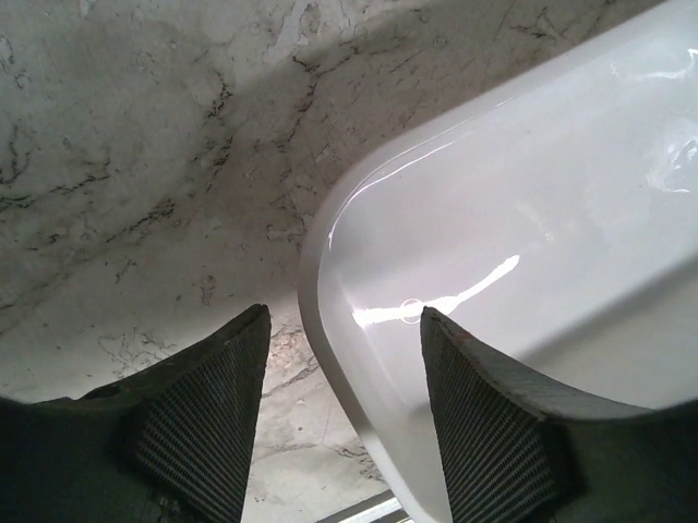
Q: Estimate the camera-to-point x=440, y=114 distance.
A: roughly 19 centimetres
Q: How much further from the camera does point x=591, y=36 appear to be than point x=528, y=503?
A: roughly 13 centimetres
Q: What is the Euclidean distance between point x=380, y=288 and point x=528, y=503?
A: roughly 14 centimetres
